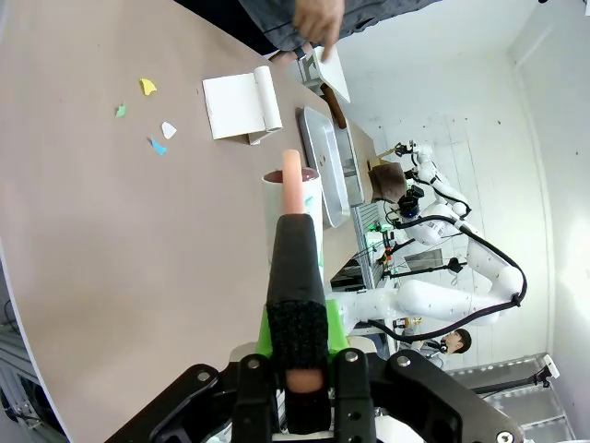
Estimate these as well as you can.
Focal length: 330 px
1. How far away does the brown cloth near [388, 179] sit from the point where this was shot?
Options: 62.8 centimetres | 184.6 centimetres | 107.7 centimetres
107.7 centimetres
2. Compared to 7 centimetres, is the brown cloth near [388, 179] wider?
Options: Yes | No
Yes
